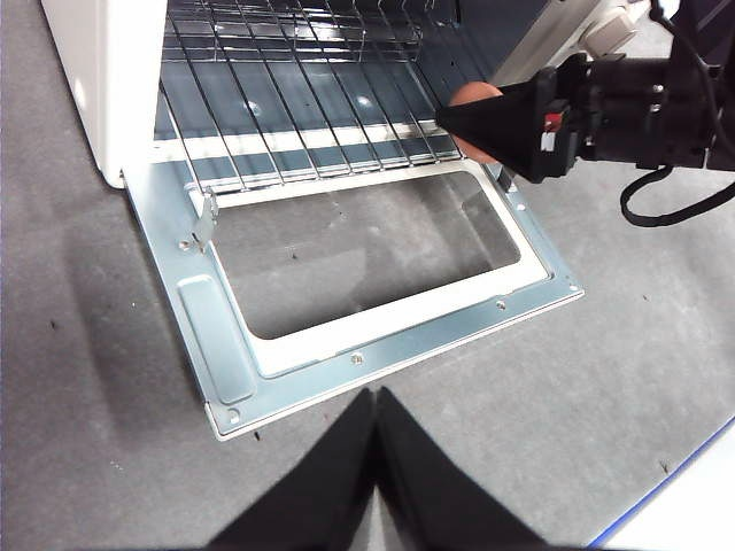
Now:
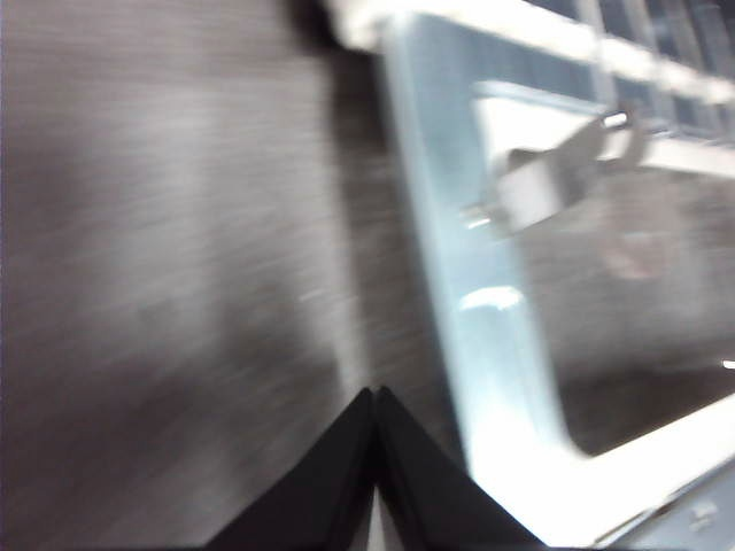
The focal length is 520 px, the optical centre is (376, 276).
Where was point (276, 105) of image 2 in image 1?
[95, 220]
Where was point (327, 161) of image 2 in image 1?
[130, 240]
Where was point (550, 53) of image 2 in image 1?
[248, 150]
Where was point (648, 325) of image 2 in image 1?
[383, 281]
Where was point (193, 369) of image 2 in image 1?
[64, 352]
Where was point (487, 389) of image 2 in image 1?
[206, 326]
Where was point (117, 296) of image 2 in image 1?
[22, 327]
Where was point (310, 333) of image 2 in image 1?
[128, 326]
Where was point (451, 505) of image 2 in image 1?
on the gripper
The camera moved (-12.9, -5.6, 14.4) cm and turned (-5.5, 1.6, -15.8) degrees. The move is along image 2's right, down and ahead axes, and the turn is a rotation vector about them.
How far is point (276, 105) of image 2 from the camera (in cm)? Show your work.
In image 1: (95, 220)
Lens distortion: small
With the camera's turn undone = (95, 220) rotated by (5.5, -1.6, 15.8) degrees = (104, 88)
Parallax in x = 104 - 276 = -172 px
Pixels from centre = 104 - 376 = -272 px
Depth = (focal length · move right - pixels from centre · move ahead) / parallax = (520 · (-12.9) - (-272) · 14.4) / (-172) = (-6708 - (-3916.8)) / (-172) = -2791.2 / (-172) = 16.2 cm
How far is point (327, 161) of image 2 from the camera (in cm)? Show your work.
In image 1: (130, 240)
Lens distortion: small
With the camera's turn undone = (130, 240) rotated by (5.5, -1.6, 15.8) degrees = (134, 119)
Parallax in x = 134 - 327 = -193 px
Pixels from centre = 134 - 376 = -242 px
Depth = (focal length · move right - pixels from centre · move ahead) / parallax = (520 · (-12.9) - (-242) · 14.4) / (-193) = (-6708 - (-3484.8)) / (-193) = -3223.2 / (-193) = 16.7 cm
